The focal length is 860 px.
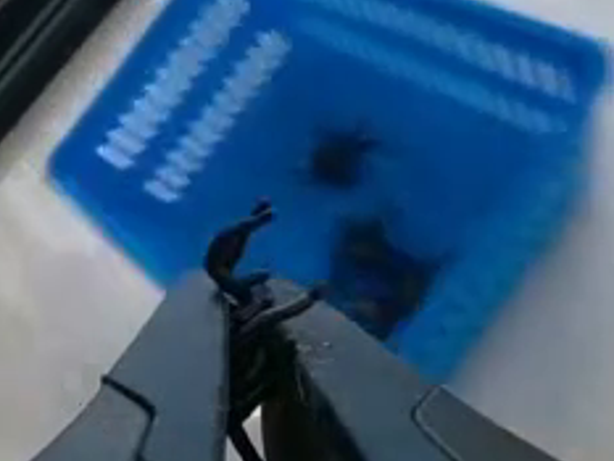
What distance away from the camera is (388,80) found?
30.1cm

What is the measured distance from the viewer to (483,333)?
0.253 metres

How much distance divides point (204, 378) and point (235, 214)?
9.35 inches

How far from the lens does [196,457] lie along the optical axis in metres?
0.064

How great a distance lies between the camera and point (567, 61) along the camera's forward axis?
0.221m

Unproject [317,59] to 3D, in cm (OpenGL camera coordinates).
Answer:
(0.3, 6.4, -32.1)

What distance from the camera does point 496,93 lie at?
262 mm

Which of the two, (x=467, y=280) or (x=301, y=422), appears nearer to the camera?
(x=301, y=422)

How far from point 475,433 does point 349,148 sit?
23.4 cm

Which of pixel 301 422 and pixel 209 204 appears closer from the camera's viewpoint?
pixel 301 422

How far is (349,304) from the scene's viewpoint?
10.83 inches

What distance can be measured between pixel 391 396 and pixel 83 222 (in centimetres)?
30.0

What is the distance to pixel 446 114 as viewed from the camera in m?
0.285

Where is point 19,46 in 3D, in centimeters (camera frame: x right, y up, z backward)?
(-14.2, 9.1, -40.5)

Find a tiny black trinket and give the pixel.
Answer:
(225, 256)

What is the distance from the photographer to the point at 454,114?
0.930ft

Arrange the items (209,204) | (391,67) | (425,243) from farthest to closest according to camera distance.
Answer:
(209,204)
(391,67)
(425,243)

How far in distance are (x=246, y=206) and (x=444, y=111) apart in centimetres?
7.8
